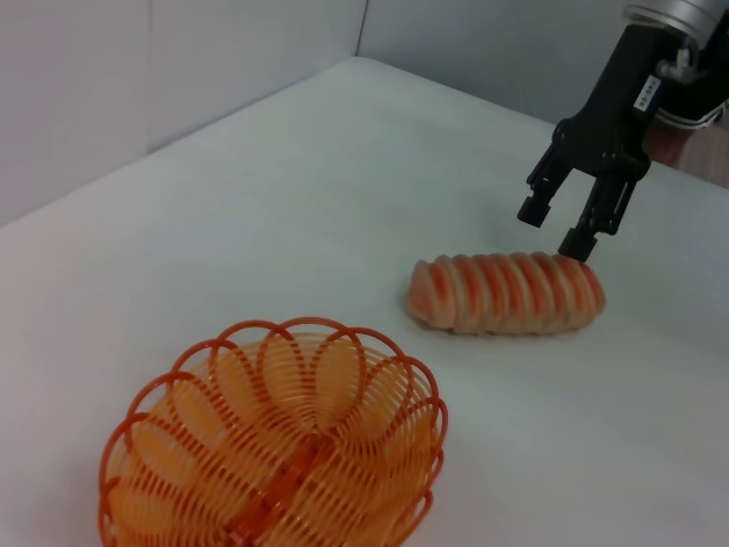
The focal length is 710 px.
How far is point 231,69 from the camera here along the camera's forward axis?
616 mm

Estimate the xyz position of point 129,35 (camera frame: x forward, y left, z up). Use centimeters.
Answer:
(48.3, 15.9, 16.1)

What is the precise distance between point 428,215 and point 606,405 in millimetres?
216

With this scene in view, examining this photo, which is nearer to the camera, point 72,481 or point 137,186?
point 72,481

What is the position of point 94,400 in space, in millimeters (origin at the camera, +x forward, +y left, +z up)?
(361, 137, -64)

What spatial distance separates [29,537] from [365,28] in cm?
70.0

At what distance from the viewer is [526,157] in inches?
28.03

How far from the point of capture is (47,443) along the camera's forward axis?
0.335 m

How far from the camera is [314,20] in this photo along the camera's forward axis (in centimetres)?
71.4

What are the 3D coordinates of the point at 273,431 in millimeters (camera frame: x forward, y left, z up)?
(348, 45, -78)

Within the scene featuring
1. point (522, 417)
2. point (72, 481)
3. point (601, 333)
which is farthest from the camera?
point (601, 333)

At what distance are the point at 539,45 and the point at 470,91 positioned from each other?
9.4 centimetres

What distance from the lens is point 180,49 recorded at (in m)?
0.539

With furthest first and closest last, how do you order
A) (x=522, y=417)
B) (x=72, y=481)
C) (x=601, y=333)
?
(x=601, y=333)
(x=522, y=417)
(x=72, y=481)

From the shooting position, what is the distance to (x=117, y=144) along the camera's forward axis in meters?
0.523

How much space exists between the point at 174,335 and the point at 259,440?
100mm

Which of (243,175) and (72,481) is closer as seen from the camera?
(72,481)

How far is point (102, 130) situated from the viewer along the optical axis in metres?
0.501

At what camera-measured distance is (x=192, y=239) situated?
0.487m

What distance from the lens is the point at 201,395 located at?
33.1 cm

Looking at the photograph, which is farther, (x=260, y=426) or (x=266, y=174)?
(x=266, y=174)

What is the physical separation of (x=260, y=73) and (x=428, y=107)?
7.74 inches

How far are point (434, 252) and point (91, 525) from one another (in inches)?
12.29
